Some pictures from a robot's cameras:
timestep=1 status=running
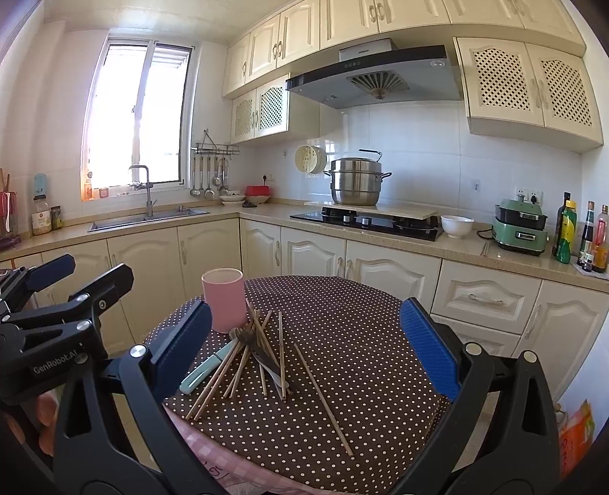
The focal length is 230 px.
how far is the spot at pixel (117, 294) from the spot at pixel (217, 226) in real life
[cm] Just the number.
134.9
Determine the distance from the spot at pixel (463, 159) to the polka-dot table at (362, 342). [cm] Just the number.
119.2
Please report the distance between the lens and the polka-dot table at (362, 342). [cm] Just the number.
39.8
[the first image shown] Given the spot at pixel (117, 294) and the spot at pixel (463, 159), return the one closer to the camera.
spot at pixel (117, 294)
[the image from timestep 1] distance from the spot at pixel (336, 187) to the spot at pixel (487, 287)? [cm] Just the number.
88.3
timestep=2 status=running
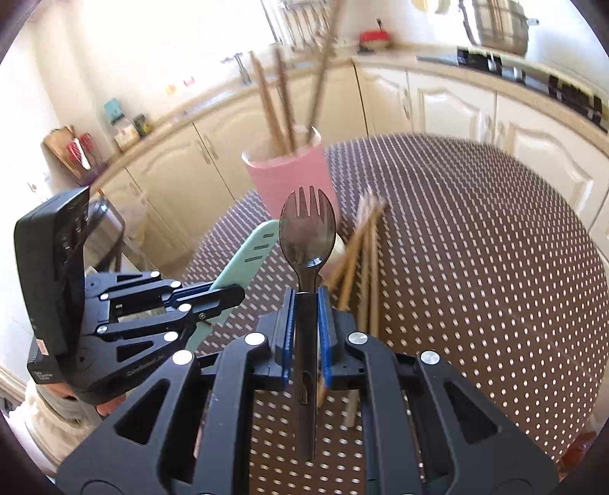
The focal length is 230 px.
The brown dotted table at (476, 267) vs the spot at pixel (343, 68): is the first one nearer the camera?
yes
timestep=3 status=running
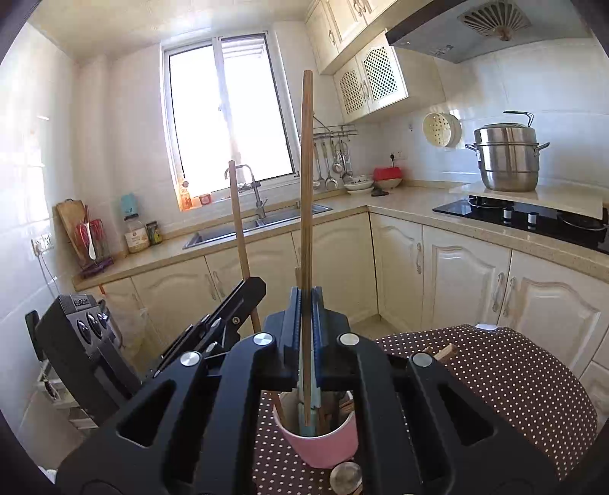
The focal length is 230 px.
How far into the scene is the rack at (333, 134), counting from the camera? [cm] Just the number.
163.8
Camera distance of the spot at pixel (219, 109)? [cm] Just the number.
145.7
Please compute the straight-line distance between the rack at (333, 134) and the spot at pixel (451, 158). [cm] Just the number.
87.1
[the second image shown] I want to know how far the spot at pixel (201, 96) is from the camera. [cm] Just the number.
125.8
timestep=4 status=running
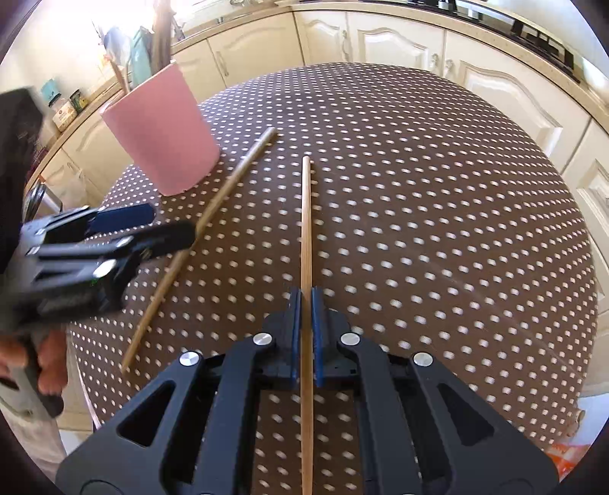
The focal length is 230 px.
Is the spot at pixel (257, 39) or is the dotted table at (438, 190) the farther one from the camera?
spot at pixel (257, 39)
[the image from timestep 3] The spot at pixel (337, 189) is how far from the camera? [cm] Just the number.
169.3
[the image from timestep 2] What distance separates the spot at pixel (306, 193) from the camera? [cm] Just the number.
13.6
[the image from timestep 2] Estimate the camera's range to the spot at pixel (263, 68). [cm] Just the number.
133.8
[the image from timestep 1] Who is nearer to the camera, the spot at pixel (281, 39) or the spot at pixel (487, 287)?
spot at pixel (487, 287)
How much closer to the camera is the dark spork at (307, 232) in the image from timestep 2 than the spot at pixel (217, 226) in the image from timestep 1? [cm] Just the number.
125.0
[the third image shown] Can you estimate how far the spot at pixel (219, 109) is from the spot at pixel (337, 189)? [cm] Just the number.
106.8
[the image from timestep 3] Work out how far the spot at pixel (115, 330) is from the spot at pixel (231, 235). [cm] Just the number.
70.2
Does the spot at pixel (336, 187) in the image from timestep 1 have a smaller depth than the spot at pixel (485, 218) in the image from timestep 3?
no
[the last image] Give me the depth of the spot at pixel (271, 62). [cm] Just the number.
92.5
